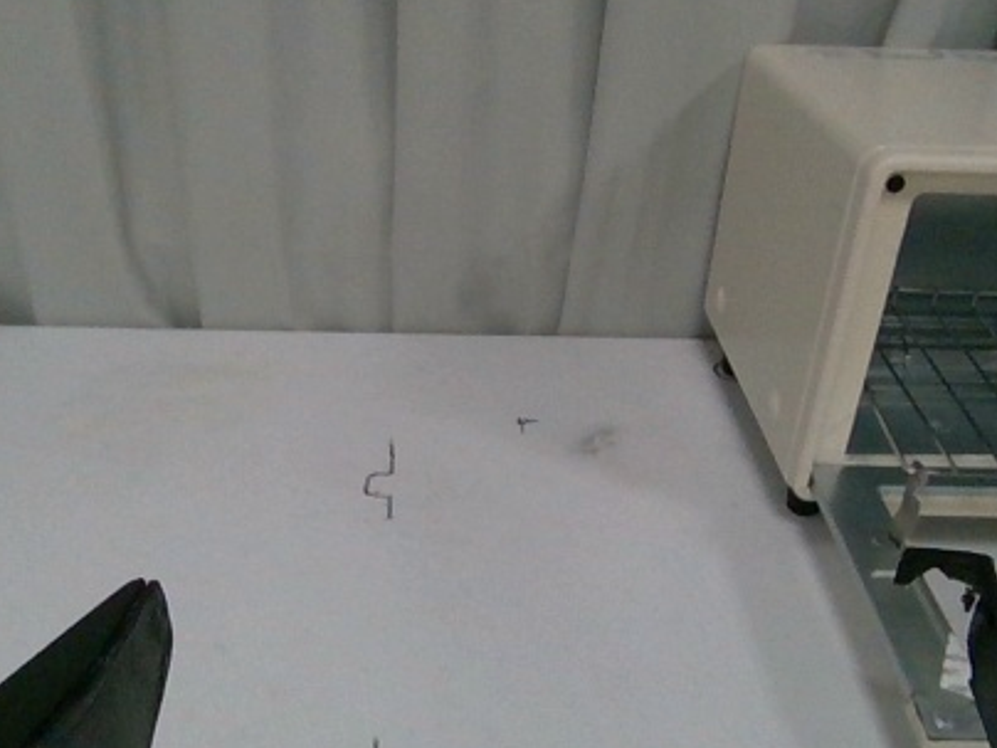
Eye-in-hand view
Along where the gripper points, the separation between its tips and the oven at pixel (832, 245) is 13 inches.
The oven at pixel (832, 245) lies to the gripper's right.
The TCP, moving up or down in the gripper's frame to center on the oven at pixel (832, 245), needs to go 4 inches down.
